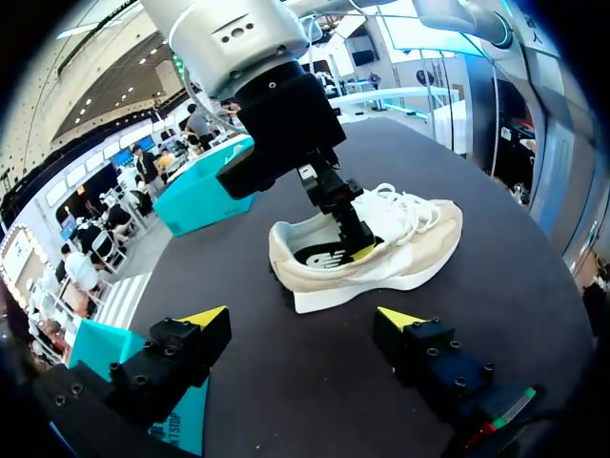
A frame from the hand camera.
**How far away does point x=267, y=335 sit from the point where this was shot?
(A) 434 mm (B) 255 mm**
(B)

**depth of the shoe at x=400, y=243
(A) 826 mm (B) 211 mm (C) 417 mm**
(B)

**Give me the depth of point x=314, y=151.
(A) 143 mm (B) 62 mm (C) 94 mm (D) 216 mm**
(A)

**What's the camera's distance to point x=181, y=108?
(A) 5430 mm (B) 2907 mm**
(A)

**From where this photo was taken, how far away is point x=335, y=383?
(A) 114 mm (B) 182 mm (C) 72 mm (D) 45 mm**
(B)

**Which is at less depth: point x=452, y=181 or point x=407, y=151?
(A) point x=407, y=151 (B) point x=452, y=181**
(B)

